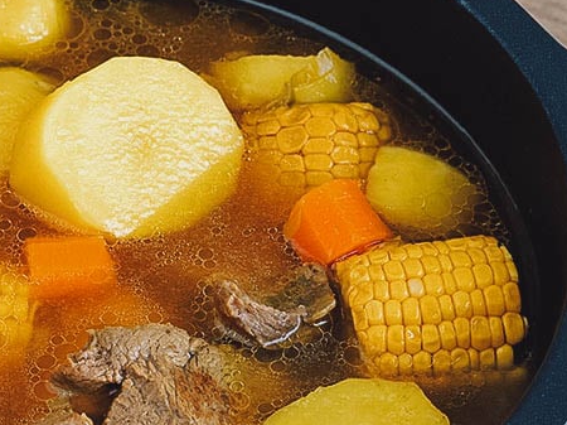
The yuca piece near [129, 151] — how wide is it in reality? Tell me briefly. The breadth of the yuca piece near [129, 151] is about 6.2cm.
Is the orange carrot piece near [333, 222] more than 6cm wide, edge to edge? Answer yes or no. No
What's the camera depth reading for the yuca piece near [129, 151]? Use a full sentence. The estimated depth of the yuca piece near [129, 151] from the camera is 64.0cm.
Quick check: how far is the yuca piece near [129, 151] from the orange carrot piece near [333, 222]? Use a full sentence. The vector from the yuca piece near [129, 151] to the orange carrot piece near [333, 222] has a length of 5.8cm.
